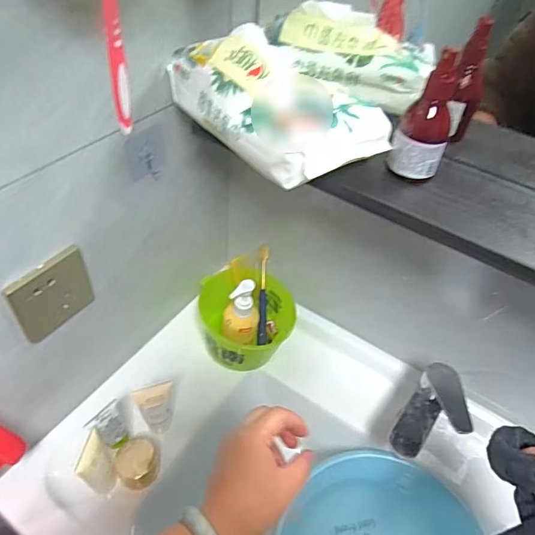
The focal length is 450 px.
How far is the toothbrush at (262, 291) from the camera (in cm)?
70.9
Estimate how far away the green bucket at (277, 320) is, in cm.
69.1
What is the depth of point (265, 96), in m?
0.395
